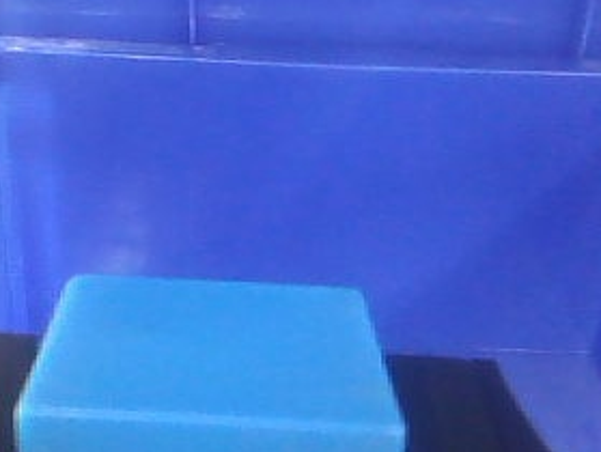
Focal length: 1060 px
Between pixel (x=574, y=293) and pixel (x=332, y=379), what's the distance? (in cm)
48.5 centimetres
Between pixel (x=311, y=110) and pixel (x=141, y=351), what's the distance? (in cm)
40.5 centimetres
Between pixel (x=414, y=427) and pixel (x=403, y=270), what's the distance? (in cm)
45.6 centimetres
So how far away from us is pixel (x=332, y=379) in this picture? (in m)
0.099 metres
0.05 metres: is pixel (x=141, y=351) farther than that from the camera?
yes
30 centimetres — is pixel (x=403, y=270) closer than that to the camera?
no
